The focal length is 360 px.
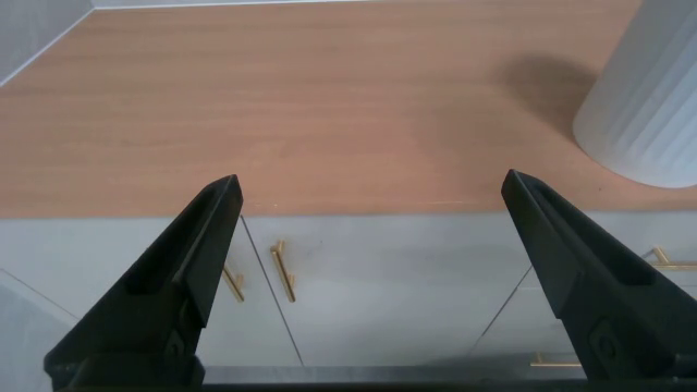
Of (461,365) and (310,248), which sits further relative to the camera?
(461,365)

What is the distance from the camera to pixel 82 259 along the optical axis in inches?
19.64

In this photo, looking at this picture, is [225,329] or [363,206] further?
[225,329]

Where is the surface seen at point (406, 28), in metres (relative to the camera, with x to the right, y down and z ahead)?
(0.112, -0.339, 0.697)

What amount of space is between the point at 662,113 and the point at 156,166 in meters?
0.568

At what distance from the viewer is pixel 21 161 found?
458mm

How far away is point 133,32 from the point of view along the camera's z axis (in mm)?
705

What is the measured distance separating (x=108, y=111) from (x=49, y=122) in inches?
3.24

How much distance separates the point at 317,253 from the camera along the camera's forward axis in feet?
1.622

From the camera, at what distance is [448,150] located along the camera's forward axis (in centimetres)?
45.3

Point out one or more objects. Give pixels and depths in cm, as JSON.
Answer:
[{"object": "holder", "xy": [645, 93], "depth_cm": 36.2}]

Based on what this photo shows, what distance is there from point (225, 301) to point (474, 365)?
0.799 meters

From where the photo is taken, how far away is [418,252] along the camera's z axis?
492mm

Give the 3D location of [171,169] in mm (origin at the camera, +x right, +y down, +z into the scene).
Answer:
(-221, -39, 438)

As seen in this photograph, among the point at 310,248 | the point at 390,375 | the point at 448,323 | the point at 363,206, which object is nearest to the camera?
the point at 363,206

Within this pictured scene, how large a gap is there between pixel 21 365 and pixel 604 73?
1016 mm

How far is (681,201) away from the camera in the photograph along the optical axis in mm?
403

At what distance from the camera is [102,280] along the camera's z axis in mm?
564
